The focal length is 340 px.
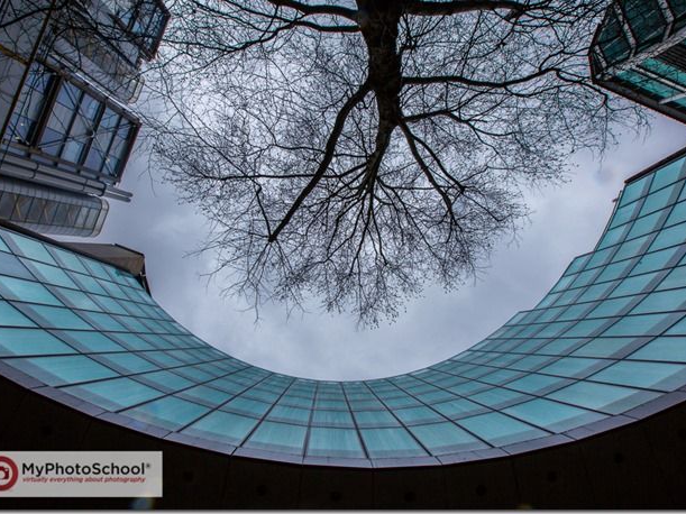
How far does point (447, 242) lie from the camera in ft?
35.7

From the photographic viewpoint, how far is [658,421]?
5.57m

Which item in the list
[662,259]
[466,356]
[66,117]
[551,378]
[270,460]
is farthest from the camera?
[66,117]

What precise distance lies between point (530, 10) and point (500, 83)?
5.22 ft

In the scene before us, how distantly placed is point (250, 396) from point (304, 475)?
17.9 ft

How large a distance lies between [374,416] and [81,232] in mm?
33987

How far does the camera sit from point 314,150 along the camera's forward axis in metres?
9.26

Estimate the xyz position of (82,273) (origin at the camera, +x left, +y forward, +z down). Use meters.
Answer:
(11.57, 15.27, 0.72)

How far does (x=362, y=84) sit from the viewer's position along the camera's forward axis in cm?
789

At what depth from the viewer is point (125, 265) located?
2162 cm

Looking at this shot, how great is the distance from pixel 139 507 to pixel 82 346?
17.8 ft

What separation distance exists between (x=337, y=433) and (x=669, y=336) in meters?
8.70

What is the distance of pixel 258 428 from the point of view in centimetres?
813

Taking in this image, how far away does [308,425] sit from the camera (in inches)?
348

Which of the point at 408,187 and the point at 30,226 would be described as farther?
the point at 30,226

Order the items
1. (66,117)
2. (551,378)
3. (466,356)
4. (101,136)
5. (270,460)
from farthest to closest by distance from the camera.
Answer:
(101,136) → (66,117) → (466,356) → (551,378) → (270,460)

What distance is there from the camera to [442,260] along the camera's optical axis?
10971 mm

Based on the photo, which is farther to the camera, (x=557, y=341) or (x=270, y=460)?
(x=557, y=341)

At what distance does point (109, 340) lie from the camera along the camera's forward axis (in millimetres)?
10788

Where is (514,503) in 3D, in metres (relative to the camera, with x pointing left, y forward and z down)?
(-2.96, 5.70, 4.23)

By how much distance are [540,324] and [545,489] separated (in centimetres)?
1074

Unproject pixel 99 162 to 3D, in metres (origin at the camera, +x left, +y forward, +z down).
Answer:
(19.16, 27.01, -7.49)
